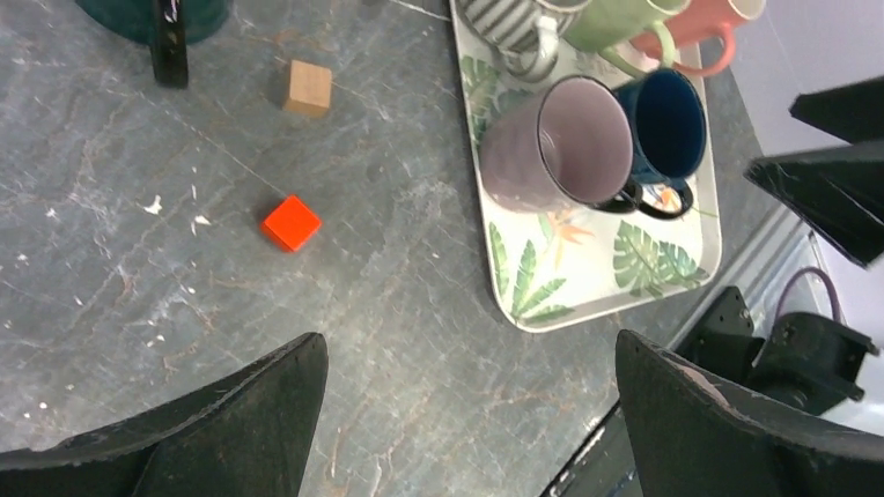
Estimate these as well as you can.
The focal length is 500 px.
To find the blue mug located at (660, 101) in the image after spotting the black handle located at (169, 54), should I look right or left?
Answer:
Right
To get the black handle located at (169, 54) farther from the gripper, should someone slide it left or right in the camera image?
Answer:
Left
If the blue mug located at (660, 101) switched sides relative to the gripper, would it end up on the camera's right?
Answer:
No
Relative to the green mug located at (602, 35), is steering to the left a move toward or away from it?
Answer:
Away from
